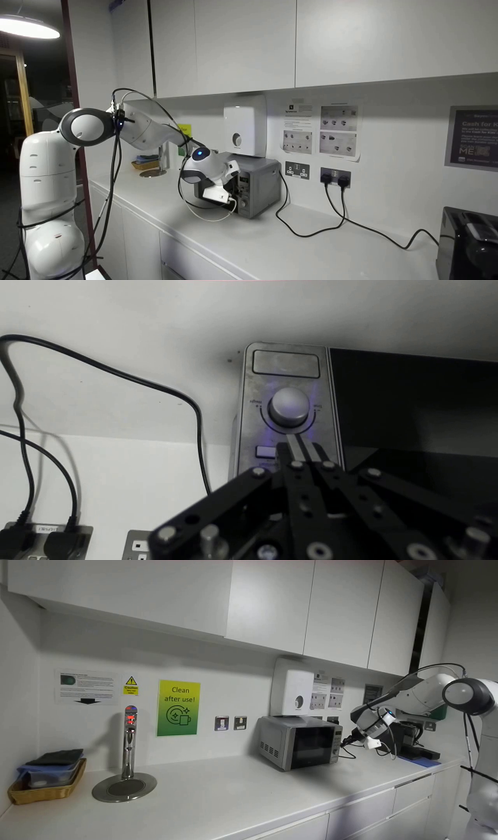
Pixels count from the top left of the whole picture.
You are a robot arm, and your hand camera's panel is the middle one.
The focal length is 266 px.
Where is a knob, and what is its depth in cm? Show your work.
Location: (290, 407)
Endpoints: (271, 399), (308, 416)
Size in the image = sqrt((308 - 271)^2 + (416 - 399)^2) = 41 px
Real size: about 3.1 cm
Distance from the camera = focal length * real size / size in the image = 266 * 3.1 / 41 = 20.1 cm
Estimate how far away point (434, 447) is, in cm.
21.1
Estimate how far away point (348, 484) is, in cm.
11.0
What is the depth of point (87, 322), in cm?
25.7
